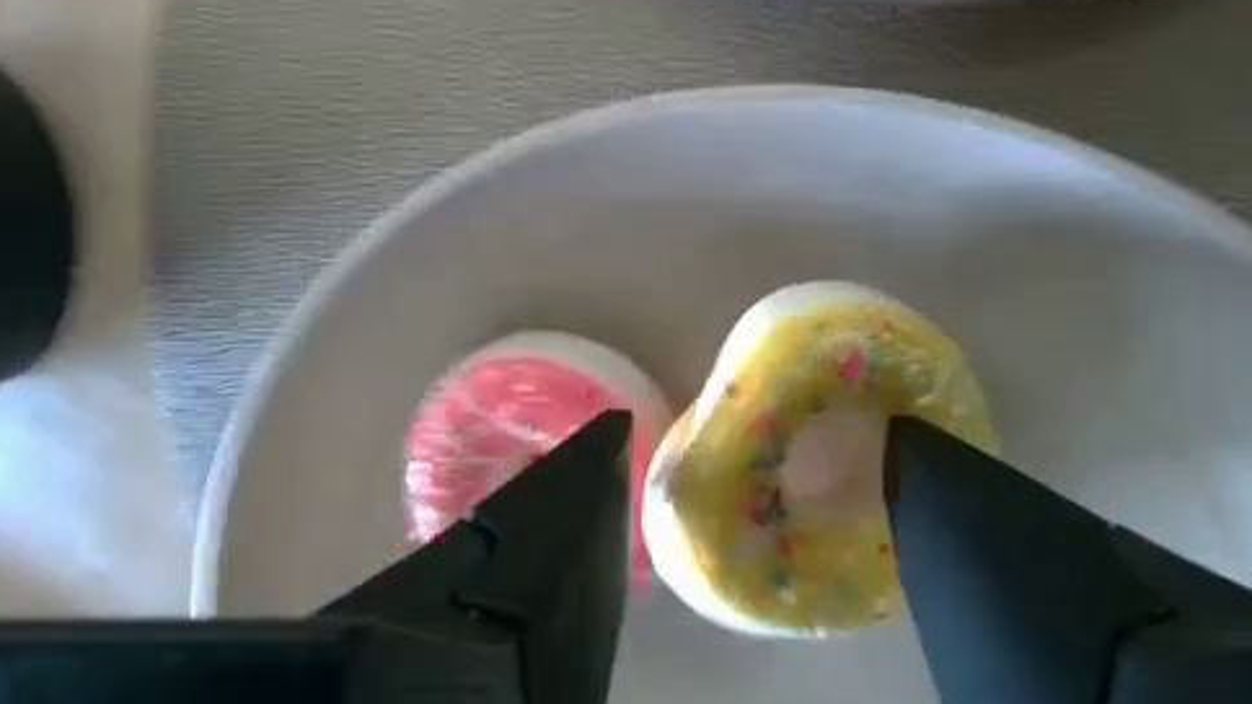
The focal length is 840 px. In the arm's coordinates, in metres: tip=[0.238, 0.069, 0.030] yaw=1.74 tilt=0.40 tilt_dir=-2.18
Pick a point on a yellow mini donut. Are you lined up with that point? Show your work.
Yellow mini donut: pixel (818, 487)
Going straight down, the gripper lands at: (777, 458)
Error right in the picture ~ 0.006 m
Error up in the picture ~ -0.003 m
Picture right, in the arm's axes = (cos(yaw), sin(yaw)) = (cos(1.74), sin(1.74)) = (-0.168, 0.986)
Picture up, in the arm's axes = (-sin(yaw), cos(yaw)) = (-0.986, -0.168)
Move = error right * picture right + error up * picture up = 0.006 * (-0.168, 0.986) + (-0.003) * (-0.986, -0.168) = (0.002, 0.006) m
Target = tip + move = (0.238, 0.069) + (0.002, 0.006) = (0.240, 0.075) m
Length of the move = sqrt(0.002**2 + 0.006**2) = 0.006 m
Lined up (within 0.02 m)? 0.006 < 0.02, so yes
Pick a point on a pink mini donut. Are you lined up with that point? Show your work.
Pink mini donut: pixel (513, 430)
Going straight down, the gripper lands at: (777, 458)
Error right in the picture ~ -0.042 m
Error up in the picture ~ 0.000 m
Picture right, in the arm's axes = (cos(yaw), sin(yaw)) = (cos(1.74), sin(1.74)) = (-0.168, 0.986)
Picture up, in the arm's axes = (-sin(yaw), cos(yaw)) = (-0.986, -0.168)
Move = error right * picture right + error up * picture up = -0.042 * (-0.168, 0.986) + 0.000 * (-0.986, -0.168) = (0.007, -0.041) m
Target = tip + move = (0.238, 0.069) + (0.007, -0.041) = (0.245, 0.028) m
Length of the move = sqrt(0.007**2 + (-0.041)**2) = 0.042 m
Lined up (within 0.02 m)? 0.042 >= 0.02, so no
